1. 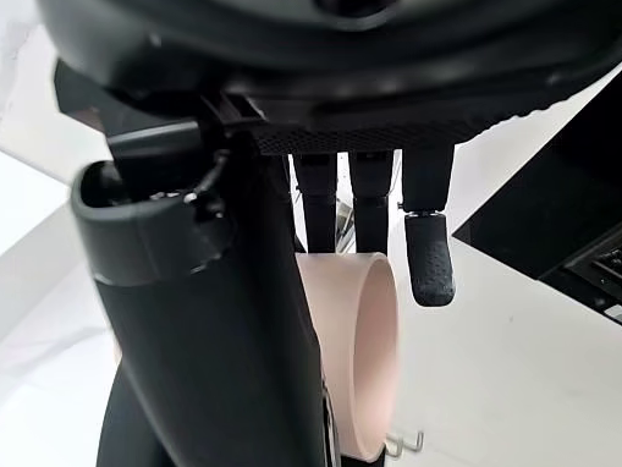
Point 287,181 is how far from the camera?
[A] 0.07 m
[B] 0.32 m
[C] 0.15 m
C
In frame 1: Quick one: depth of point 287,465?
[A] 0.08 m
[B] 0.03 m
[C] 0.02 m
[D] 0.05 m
A
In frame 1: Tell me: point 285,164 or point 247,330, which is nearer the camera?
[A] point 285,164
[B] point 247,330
B
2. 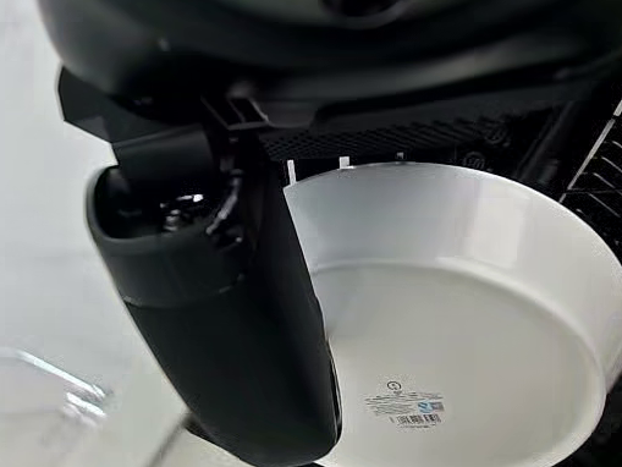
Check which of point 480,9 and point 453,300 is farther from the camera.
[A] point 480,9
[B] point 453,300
B
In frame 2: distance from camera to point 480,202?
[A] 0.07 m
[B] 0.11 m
B
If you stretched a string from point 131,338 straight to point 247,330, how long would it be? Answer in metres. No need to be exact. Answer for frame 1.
0.02 m
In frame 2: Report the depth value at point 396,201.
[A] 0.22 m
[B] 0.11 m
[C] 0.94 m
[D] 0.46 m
B
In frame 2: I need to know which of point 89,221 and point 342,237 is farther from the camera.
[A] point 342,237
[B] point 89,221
A
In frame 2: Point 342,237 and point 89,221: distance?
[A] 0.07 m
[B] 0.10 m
A
